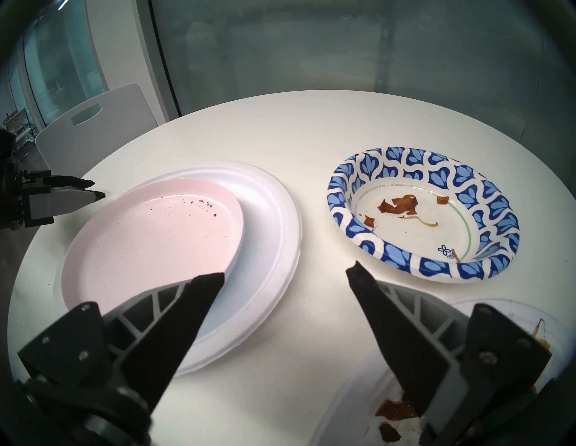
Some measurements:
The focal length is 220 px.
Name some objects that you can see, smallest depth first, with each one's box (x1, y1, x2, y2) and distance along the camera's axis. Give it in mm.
- brown food scrap: [375, 399, 419, 421]; 111 mm
- large white plate: [53, 162, 302, 375]; 194 mm
- blue patterned paper bowl: [327, 147, 520, 283]; 204 mm
- pink plate: [61, 178, 243, 314]; 223 mm
- brown food scrap: [378, 194, 418, 215]; 239 mm
- white chair: [36, 84, 157, 177]; 636 mm

